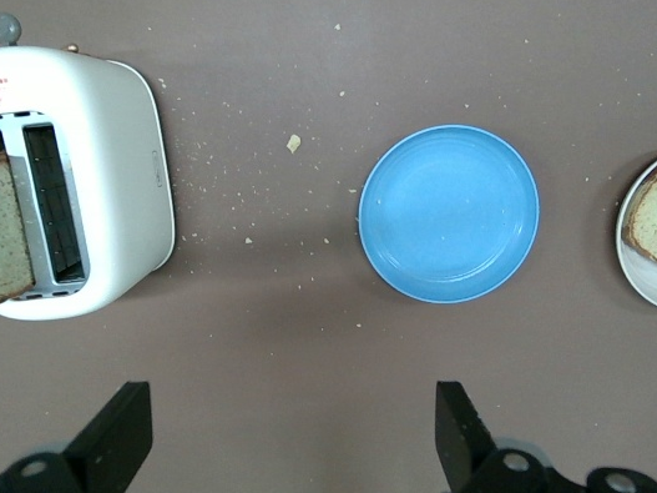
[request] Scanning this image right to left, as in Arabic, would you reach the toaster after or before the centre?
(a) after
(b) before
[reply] (a)
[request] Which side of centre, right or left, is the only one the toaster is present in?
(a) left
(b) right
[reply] (a)
